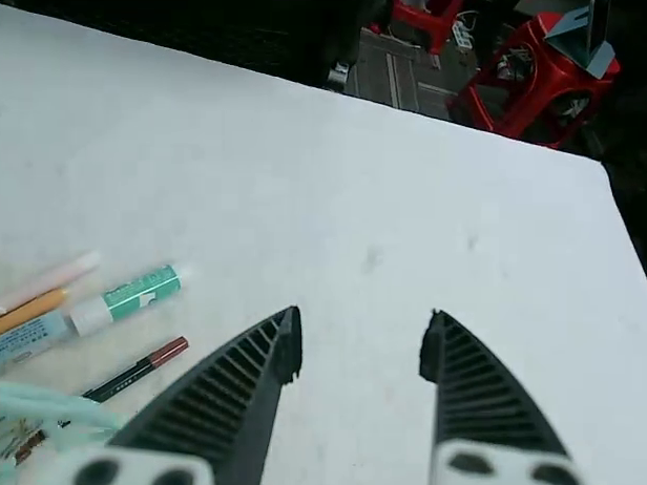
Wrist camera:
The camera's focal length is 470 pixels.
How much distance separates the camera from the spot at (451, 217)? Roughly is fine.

48 cm

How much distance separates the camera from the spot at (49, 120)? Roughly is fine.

39 cm

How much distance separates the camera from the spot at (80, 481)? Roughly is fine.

7 cm

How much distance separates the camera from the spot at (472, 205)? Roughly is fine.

50 cm

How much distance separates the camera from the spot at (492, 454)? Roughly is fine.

7 cm

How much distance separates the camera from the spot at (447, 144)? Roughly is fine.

53 cm

